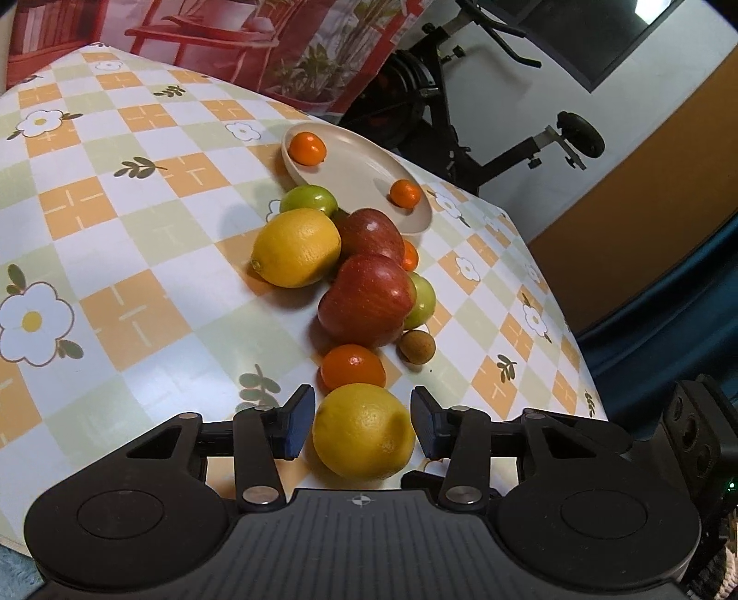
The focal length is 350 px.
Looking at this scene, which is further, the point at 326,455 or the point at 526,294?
the point at 526,294

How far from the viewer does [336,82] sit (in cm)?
104.6

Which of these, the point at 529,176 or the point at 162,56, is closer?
the point at 162,56

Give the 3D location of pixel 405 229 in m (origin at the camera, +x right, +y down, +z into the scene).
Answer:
(0.049, -0.092, 0.376)

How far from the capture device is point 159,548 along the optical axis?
0.041m

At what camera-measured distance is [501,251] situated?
53.4 centimetres

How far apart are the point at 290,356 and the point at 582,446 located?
185mm

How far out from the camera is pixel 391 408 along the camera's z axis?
160mm

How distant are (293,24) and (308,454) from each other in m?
1.041

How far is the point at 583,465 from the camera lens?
6.1cm

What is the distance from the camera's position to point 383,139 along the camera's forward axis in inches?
52.09

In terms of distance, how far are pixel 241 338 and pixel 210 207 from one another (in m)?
0.120

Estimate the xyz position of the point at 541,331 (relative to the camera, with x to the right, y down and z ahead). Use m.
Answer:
(0.262, 0.028, 0.453)

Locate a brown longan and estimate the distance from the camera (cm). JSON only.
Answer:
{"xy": [416, 345], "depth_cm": 26.5}

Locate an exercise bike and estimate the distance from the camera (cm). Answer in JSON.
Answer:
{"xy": [438, 92], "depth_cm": 112.2}

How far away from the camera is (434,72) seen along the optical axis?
108.7 centimetres

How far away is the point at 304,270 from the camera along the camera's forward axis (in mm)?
223

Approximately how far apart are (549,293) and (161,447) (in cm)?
62.9

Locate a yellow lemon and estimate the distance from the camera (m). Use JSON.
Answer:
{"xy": [364, 431], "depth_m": 0.150}

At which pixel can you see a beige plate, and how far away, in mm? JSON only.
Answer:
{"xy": [364, 171], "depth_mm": 410}

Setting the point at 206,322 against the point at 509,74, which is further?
the point at 509,74
